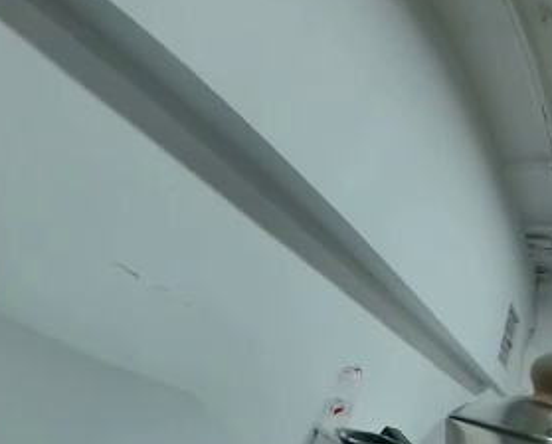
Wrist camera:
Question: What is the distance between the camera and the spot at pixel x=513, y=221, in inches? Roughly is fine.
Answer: Around 82 inches.

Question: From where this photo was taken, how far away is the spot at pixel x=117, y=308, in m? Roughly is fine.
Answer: Around 0.81 meters.

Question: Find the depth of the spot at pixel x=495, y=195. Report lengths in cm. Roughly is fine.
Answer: Around 188 centimeters.

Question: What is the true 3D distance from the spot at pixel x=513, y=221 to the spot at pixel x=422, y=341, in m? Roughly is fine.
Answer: Around 1.56 meters.

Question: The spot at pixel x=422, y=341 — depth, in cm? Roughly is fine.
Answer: Around 146 centimeters.

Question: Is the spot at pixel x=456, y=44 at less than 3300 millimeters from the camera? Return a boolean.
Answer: True

